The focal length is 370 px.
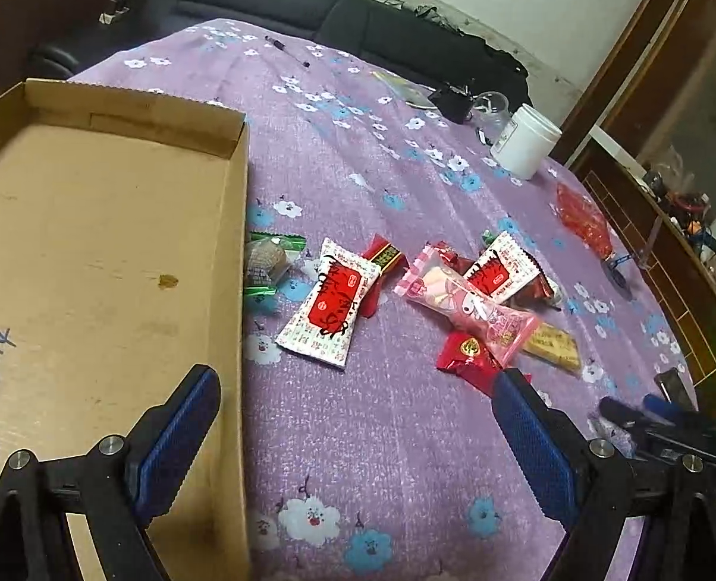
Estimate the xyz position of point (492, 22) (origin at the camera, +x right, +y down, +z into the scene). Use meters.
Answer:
(0.653, -1.283, 1.334)

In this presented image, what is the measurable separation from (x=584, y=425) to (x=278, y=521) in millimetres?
243

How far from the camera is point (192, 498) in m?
0.118

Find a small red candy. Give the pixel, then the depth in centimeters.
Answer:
[384, 257], 24.0 centimeters

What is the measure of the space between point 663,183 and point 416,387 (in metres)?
1.542

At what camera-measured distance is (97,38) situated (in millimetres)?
817

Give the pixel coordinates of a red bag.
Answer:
(583, 215)

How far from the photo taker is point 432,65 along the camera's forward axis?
133.4cm

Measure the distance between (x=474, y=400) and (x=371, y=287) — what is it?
97 mm

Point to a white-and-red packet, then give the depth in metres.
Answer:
[330, 313], 0.195 metres

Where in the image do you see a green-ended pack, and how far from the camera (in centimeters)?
(268,263), 19.3 centimeters

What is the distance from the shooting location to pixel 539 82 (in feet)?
5.052

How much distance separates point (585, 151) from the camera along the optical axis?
1.338 meters

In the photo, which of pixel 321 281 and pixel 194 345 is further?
pixel 321 281

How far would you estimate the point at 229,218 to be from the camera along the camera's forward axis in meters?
0.201

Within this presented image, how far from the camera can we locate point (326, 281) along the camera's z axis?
0.200 m

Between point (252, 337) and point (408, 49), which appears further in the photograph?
point (408, 49)

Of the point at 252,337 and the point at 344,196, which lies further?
the point at 344,196

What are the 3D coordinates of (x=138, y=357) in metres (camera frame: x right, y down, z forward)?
(-0.100, 0.031, 0.144)

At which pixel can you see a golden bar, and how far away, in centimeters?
[553,346], 27.2 centimeters

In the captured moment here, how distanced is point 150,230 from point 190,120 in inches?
4.20

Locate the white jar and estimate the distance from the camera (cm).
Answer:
[527, 141], 49.6 cm

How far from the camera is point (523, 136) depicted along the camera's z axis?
0.495m
